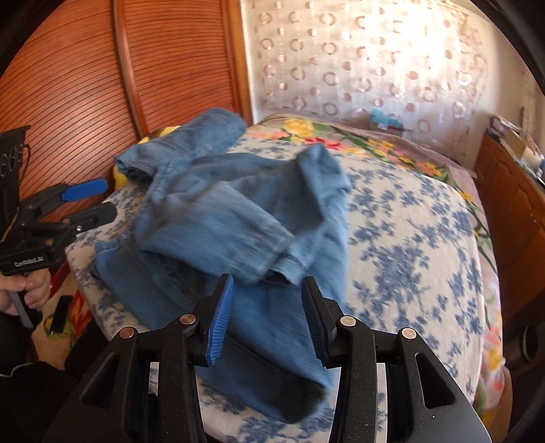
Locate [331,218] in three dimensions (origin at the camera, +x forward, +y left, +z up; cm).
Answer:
(20.0, -6.4, 0.7)

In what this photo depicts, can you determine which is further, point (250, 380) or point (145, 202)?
point (145, 202)

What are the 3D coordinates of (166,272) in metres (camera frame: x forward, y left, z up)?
(0.188, 0.099, -0.046)

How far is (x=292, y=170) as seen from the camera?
0.239 meters

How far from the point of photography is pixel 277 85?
6.006 ft

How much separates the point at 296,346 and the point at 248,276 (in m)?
0.063

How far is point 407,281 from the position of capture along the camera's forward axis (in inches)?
7.43

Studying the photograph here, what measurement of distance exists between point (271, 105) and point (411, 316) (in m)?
2.335

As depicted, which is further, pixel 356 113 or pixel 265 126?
pixel 356 113

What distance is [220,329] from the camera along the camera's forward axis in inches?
3.17

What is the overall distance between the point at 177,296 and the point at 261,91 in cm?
234.9

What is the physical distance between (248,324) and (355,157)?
36.1cm

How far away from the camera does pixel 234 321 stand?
0.470 ft

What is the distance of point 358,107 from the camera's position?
159.2 centimetres

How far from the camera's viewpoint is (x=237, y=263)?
162 millimetres

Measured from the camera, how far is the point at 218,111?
0.448 metres

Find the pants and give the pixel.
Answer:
[221,222]

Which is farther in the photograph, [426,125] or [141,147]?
[426,125]
